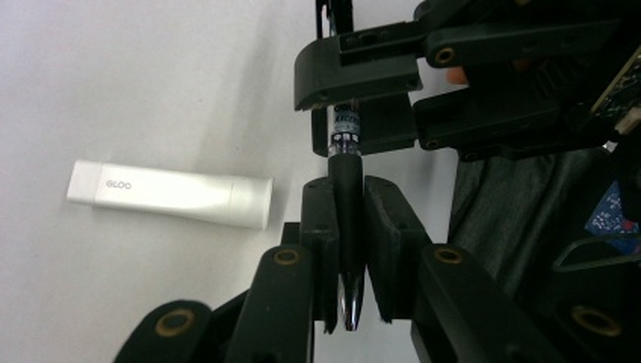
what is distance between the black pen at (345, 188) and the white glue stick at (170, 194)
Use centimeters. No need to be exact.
9 centimeters.
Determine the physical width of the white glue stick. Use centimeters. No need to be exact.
2 centimeters.
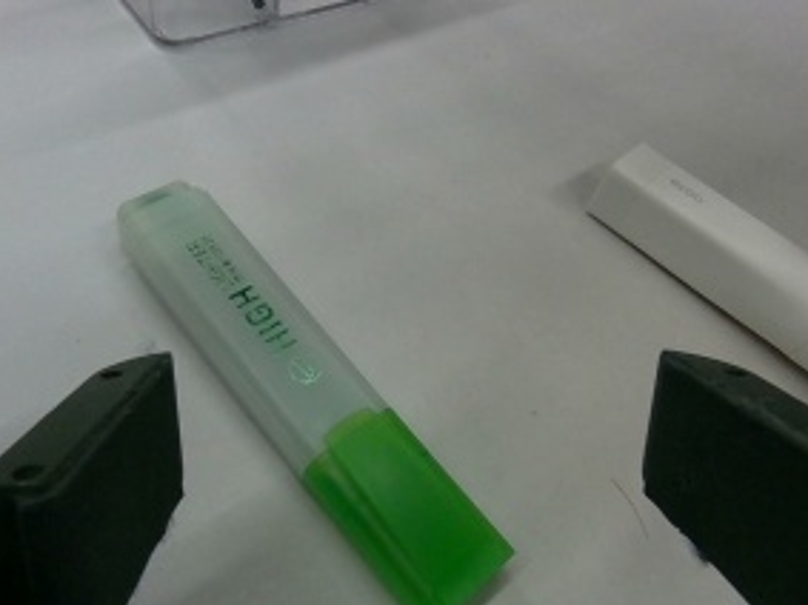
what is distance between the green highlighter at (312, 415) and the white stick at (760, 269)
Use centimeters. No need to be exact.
13 centimeters.
